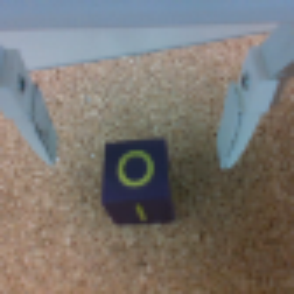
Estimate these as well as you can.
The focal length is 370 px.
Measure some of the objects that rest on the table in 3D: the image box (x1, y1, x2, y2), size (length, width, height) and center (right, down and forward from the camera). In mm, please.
- dark purple cube: [102, 140, 175, 224], [34, 34, 36], [-4, 21, 201] mm

